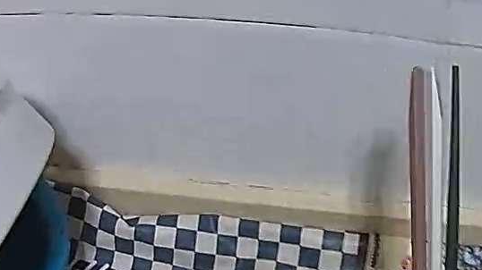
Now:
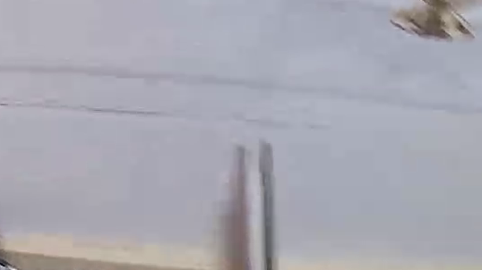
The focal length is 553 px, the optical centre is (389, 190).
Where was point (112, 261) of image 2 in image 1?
[232, 200]
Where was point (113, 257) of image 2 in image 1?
[234, 196]
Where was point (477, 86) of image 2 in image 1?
out of view
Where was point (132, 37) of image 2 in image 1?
out of view
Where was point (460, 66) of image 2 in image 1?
out of view
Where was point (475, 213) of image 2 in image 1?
out of view
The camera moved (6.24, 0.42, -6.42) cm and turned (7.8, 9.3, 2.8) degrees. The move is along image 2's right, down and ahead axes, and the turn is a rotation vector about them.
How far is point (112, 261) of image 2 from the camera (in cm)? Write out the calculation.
Match in image 1: (232, 200)
Lens distortion: too large to triangulate
Depth by eye ≈ 41.2 cm
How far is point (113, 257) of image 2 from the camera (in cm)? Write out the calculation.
Match in image 1: (234, 196)
Lens distortion: too large to triangulate
Depth by eye ≈ 41.5 cm
